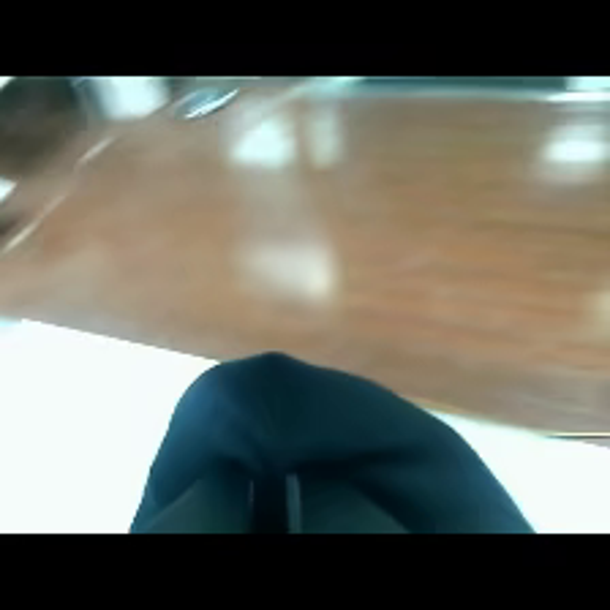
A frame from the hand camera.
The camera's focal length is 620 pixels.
**does the surface at (50,363) sit closer to the lens than the surface at (88,507) does**
No.

**What's the camera's distance to the surface at (34,518)? Reply in plain English.**
The estimated depth of the surface at (34,518) from the camera is 71.5 centimetres.

**what depth is the surface at (36,407) at
Reply in plain English.**
From where the picture was taken, the surface at (36,407) is about 81.0 centimetres away.

